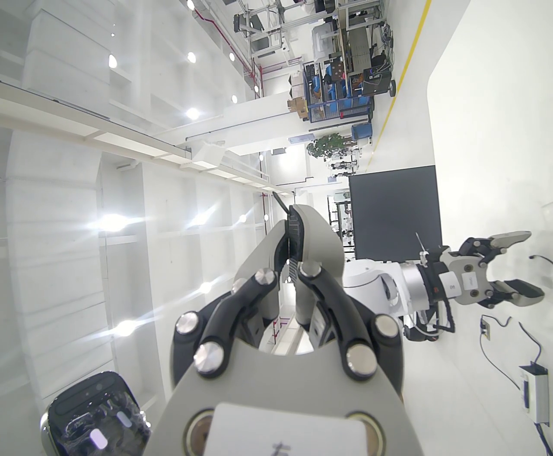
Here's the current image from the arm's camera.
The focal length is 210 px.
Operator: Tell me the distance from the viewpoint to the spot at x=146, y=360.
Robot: 352.2 cm.
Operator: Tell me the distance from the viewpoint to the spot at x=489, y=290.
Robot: 27.7 cm.
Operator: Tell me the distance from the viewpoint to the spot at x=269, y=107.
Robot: 484.9 cm.
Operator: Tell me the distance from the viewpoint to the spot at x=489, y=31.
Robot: 31.8 cm.
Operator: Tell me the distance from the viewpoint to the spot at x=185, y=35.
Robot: 454.0 cm.
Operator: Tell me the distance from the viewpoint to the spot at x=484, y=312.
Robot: 139.8 cm.
